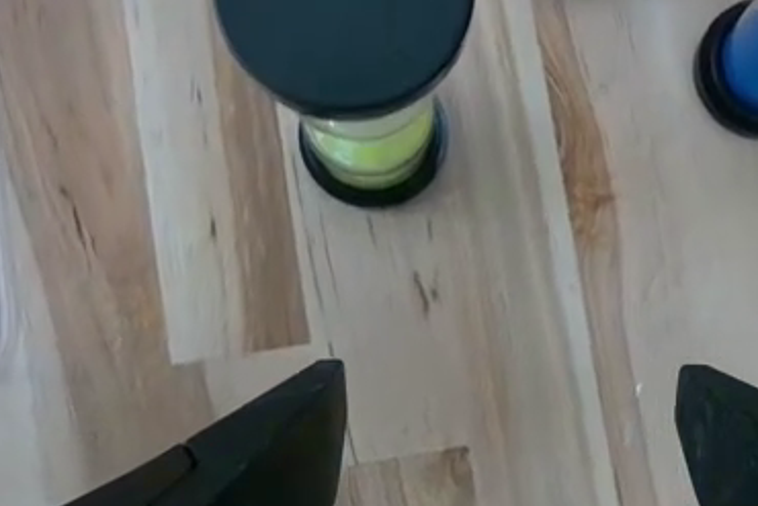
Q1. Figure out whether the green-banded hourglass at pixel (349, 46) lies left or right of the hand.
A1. left

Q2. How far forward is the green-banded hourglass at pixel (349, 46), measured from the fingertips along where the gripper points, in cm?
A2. 2.6 centimeters

